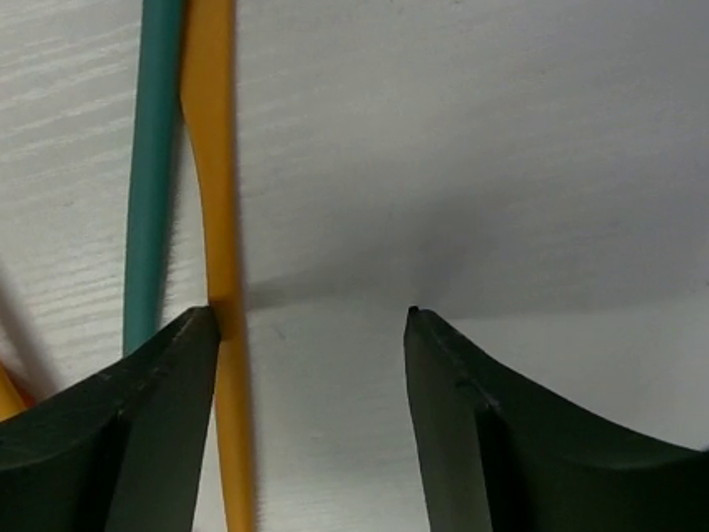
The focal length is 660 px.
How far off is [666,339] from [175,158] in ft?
0.39

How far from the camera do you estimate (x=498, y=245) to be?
0.15m

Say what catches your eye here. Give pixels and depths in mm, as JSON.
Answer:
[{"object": "slim orange utensil", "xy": [218, 168], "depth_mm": 135}, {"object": "teal spoon", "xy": [151, 135], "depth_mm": 129}]

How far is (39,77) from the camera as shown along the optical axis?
128 mm

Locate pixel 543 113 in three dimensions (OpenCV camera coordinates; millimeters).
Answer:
(38, -31, 133)

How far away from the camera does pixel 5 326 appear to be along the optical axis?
0.15m

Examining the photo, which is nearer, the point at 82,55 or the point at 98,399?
the point at 98,399

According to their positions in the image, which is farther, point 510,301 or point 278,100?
point 510,301

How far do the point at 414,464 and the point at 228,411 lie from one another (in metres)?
0.05

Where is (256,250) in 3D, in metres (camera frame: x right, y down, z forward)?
(-0.022, -0.004, 0.146)

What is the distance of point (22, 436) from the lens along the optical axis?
0.243ft

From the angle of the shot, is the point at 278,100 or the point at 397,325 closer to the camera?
the point at 278,100

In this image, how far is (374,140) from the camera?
0.14 meters

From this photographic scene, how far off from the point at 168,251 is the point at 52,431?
7.3 cm

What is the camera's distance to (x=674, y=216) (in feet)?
0.47

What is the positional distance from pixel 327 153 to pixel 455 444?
0.217 ft

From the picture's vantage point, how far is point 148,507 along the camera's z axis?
0.294ft

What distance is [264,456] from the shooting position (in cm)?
17.3
